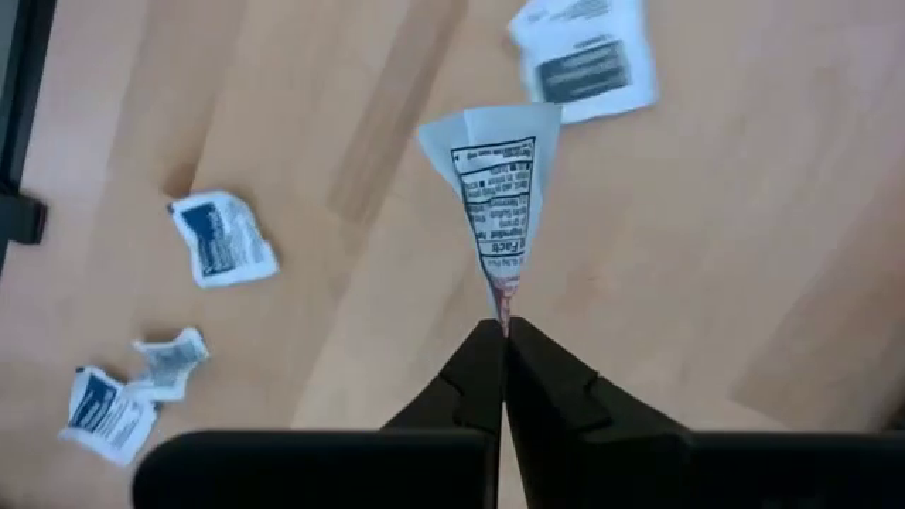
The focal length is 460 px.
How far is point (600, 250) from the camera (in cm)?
20.6
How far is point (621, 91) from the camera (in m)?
0.189
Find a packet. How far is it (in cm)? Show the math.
Position in the image: (234, 259)
Opposite edges: (206, 192), (240, 282)
Span in pixels = √((240 − 206)² + (282 − 192)²) = 96 px
Real span ≈ 4.8 cm
Distance = focal length × real span / span in pixels = 460 × 4.8 / 96 = 23.0 cm
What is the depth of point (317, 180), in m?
0.219
